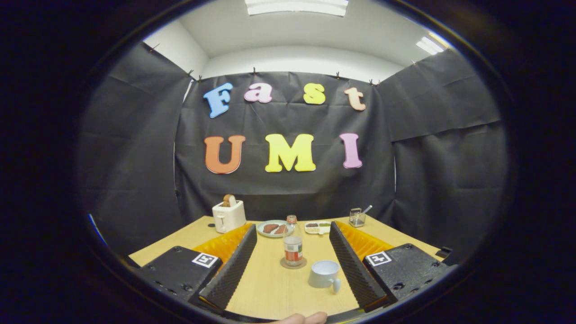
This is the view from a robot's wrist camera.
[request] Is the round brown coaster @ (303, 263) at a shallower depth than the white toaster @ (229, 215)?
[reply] Yes
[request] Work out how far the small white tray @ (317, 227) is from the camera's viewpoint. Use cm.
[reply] Roughly 72.7 centimeters.
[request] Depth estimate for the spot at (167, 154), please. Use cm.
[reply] Estimated at 77.0 centimeters.
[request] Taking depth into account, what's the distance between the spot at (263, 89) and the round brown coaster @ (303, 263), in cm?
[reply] The distance is about 134.0 centimeters.
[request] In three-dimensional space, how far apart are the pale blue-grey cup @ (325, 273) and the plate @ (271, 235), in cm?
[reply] Roughly 42.2 centimeters.
